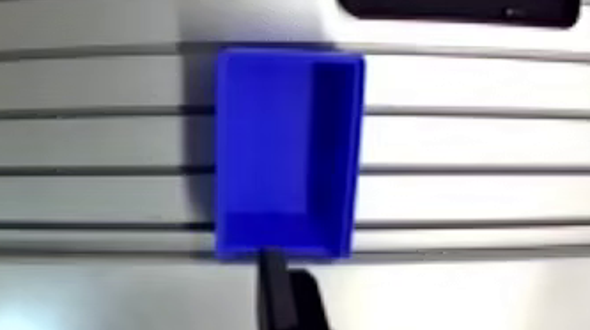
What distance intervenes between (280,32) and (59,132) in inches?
7.78

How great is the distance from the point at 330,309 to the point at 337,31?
0.792 feet

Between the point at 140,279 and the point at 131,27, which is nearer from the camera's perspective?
the point at 131,27

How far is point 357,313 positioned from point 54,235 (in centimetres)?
27.4

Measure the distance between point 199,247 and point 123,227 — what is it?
6.8 cm

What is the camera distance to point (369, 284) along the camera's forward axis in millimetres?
583

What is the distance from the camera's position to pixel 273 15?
520 millimetres

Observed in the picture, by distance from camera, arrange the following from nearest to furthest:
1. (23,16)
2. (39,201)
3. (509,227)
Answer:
(23,16) → (39,201) → (509,227)

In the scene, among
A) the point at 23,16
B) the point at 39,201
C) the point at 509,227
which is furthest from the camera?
the point at 509,227

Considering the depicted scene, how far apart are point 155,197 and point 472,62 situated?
0.29 meters

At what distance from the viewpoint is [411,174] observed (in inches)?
22.44

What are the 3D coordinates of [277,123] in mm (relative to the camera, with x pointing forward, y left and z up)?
(544, 14, 33)

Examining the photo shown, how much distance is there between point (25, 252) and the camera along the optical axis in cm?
56.3

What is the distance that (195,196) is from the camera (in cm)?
56.0

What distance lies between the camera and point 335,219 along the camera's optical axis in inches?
20.73

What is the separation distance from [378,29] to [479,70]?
0.302 ft

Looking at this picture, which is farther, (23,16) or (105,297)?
(105,297)

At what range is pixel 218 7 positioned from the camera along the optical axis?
0.52 metres

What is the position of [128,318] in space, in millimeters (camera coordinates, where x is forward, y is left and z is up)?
(578, 146, -136)

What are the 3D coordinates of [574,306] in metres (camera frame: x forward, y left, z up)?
(0.611, -0.275, -0.133)

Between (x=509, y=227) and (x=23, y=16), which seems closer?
(x=23, y=16)

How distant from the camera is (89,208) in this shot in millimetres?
557

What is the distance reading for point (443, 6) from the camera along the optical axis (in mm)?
522
